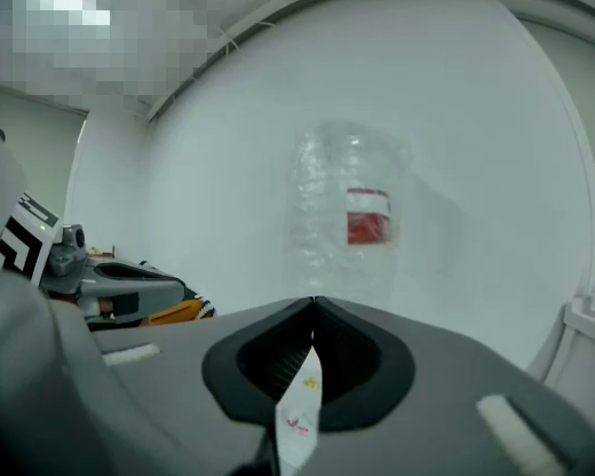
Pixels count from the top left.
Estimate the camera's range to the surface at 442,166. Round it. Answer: 27 cm
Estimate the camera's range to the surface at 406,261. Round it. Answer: 31 cm
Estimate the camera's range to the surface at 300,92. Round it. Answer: 38 cm
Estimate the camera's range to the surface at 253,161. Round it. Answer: 43 cm
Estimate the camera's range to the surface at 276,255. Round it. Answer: 41 cm
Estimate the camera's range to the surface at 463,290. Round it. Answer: 27 cm
